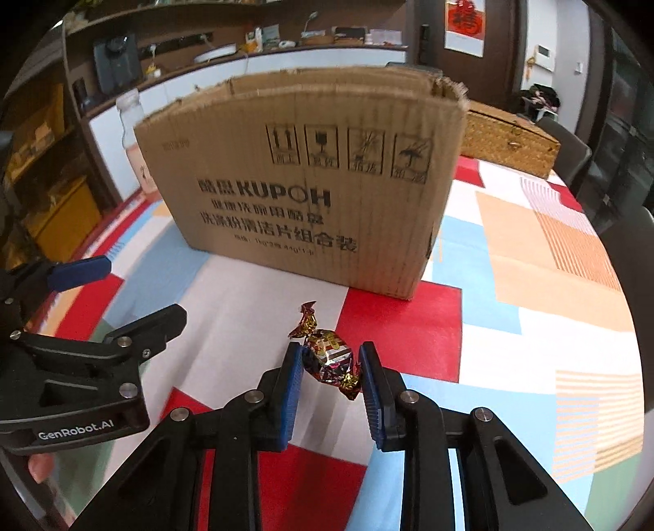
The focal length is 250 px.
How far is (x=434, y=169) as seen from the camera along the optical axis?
0.344 ft

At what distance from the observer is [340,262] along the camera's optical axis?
186 mm

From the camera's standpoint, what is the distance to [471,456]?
5.5 centimetres

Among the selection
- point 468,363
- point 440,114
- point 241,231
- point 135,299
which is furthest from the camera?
point 135,299

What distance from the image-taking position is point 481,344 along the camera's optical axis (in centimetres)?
17.1

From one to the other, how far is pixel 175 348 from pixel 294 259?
129 millimetres

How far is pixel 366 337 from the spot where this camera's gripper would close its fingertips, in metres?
0.06

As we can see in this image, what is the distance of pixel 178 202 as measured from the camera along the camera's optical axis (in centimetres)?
18.8

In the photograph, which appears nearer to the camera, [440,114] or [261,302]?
[440,114]

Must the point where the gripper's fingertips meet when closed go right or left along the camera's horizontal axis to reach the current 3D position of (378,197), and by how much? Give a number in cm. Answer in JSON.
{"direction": "right", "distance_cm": 2.4}

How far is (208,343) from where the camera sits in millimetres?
184

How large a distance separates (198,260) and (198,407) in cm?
15.3

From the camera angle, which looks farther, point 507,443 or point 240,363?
point 240,363

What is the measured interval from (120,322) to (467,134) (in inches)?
22.69

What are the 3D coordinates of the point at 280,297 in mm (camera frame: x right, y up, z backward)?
(-42, -14, -208)

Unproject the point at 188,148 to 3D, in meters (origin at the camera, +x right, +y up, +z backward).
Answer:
(-0.097, 0.091, -0.135)

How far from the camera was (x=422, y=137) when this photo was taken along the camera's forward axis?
92 mm

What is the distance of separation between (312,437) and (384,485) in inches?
2.28

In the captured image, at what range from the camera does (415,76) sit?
0.16 m

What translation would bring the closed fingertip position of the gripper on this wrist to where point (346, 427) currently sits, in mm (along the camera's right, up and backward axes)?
(9, -58, -15)

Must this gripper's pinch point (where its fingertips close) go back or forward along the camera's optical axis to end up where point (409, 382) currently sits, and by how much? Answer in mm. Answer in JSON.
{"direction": "forward", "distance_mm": 30}

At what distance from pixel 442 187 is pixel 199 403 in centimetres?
21.1

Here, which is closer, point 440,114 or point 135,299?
point 440,114

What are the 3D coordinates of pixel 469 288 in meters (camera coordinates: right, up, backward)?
(0.126, -0.007, -0.204)

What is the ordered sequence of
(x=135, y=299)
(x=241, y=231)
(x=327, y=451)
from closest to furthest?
(x=327, y=451), (x=241, y=231), (x=135, y=299)

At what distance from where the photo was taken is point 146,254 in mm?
256

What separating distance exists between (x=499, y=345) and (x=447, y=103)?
18.0 cm
